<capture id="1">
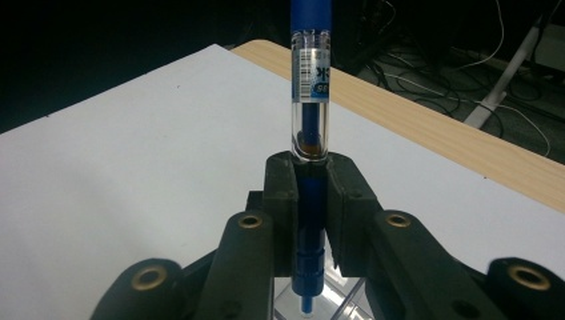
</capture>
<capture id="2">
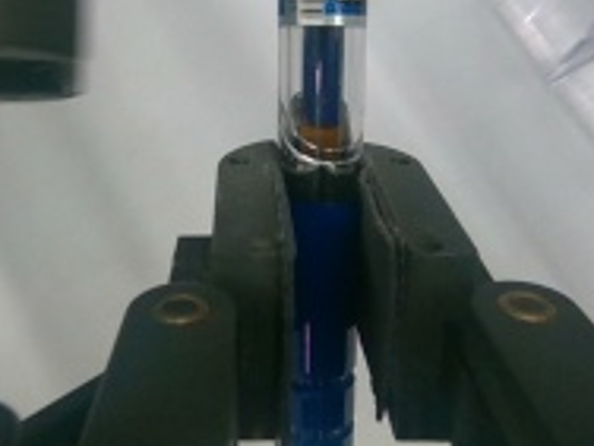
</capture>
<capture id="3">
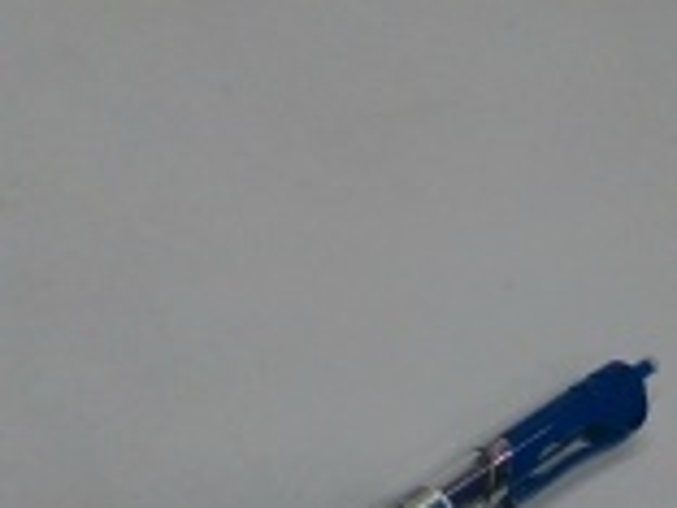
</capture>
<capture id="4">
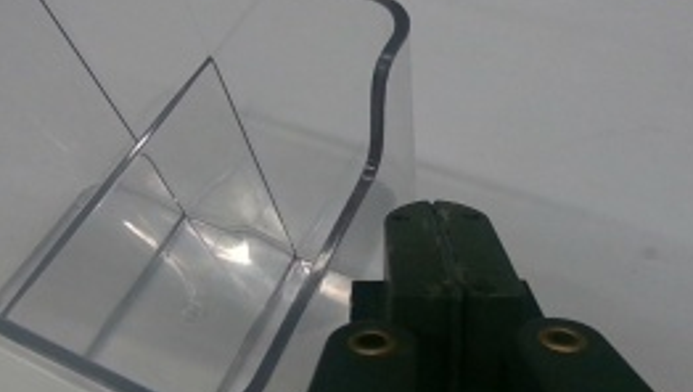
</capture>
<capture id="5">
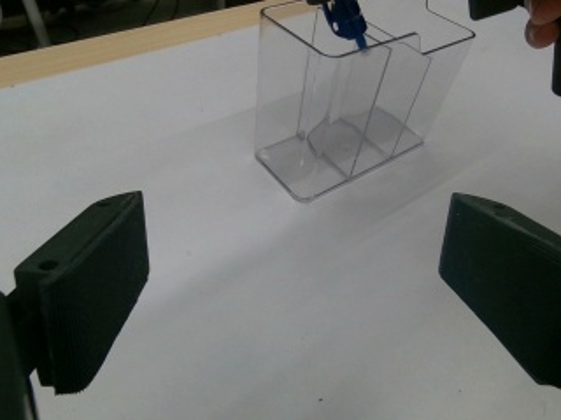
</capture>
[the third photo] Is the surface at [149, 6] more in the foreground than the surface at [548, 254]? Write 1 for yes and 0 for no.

0

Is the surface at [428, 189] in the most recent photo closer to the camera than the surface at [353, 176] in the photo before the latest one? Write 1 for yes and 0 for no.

0

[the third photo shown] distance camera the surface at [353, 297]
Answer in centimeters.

23.4

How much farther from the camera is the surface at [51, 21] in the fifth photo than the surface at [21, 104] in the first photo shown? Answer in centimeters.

113.8

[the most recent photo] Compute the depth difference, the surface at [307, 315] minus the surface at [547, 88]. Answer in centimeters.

-18.3

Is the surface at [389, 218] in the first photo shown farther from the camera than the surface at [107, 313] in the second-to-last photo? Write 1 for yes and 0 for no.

0

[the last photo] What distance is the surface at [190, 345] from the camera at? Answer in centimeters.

17.8

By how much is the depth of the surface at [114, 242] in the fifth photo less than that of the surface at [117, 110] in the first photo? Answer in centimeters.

24.8

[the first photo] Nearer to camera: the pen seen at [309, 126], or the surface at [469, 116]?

pen seen at [309, 126]

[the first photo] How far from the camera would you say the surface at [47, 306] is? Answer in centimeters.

18.4

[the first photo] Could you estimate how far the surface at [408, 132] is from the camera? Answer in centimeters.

30.9

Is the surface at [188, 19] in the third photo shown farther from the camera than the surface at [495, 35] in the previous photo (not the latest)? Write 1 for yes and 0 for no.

1

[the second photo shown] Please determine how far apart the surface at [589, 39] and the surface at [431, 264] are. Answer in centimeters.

17.8

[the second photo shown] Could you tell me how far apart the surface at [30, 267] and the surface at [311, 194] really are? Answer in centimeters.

15.2

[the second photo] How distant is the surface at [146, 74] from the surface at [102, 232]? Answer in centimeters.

5.6

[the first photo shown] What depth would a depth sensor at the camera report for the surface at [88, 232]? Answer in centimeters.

22.0

